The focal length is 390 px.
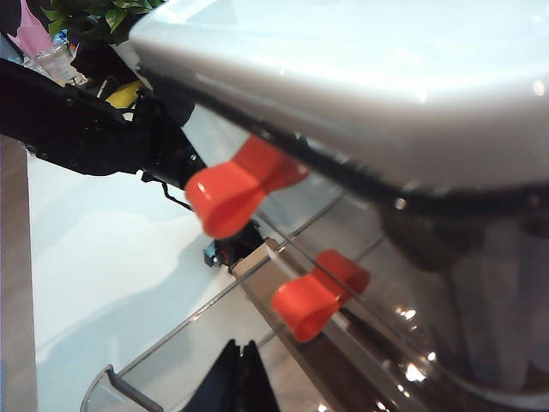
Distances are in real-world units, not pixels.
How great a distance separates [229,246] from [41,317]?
10.87 inches

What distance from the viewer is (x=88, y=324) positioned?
0.420 m

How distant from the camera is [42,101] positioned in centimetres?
32.6

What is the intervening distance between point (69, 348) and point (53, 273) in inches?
6.21

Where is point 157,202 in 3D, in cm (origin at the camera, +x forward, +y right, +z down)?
(55.1, -17.2, -0.2)

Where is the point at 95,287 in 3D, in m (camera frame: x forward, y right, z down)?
(0.463, -0.217, 0.098)

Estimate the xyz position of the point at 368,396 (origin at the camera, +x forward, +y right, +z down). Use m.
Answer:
(0.173, 0.039, 0.085)

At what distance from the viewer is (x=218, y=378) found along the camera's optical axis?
0.083m

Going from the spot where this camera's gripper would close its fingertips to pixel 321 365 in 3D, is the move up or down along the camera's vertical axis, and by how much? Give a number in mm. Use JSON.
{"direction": "down", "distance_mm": 43}

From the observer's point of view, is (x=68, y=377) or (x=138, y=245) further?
(x=138, y=245)

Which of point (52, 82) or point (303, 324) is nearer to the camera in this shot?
point (303, 324)

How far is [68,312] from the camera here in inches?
17.73

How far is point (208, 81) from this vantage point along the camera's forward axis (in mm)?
83

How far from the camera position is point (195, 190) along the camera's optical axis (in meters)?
0.085

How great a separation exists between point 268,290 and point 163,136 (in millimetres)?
203

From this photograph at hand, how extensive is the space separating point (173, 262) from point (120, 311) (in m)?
0.073

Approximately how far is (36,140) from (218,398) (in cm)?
33.6

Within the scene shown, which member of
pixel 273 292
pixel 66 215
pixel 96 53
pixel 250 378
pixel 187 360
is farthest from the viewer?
pixel 96 53

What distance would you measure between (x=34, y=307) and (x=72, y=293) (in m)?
0.057

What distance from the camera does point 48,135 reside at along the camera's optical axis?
0.336 m

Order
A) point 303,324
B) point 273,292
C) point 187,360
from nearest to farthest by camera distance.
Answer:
point 303,324, point 273,292, point 187,360

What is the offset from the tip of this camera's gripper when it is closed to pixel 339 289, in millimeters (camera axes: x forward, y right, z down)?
(19, 26, -12)

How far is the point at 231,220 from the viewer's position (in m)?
0.083

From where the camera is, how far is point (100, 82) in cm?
100.2

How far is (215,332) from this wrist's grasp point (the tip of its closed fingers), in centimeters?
26.5

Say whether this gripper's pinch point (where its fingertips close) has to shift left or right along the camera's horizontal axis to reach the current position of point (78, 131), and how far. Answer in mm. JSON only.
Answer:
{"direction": "left", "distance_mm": 167}
